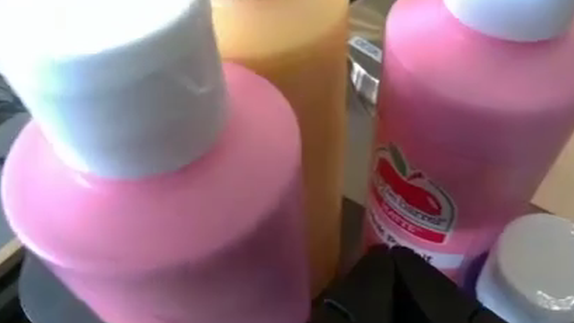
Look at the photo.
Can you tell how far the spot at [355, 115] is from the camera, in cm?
26.6 cm
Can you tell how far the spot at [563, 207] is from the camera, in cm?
21.8 cm
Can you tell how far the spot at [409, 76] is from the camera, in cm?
9.2 cm
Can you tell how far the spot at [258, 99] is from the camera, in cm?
8.4 cm
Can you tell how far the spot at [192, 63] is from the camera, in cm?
6.3 cm
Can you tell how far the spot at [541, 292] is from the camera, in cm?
9.1 cm
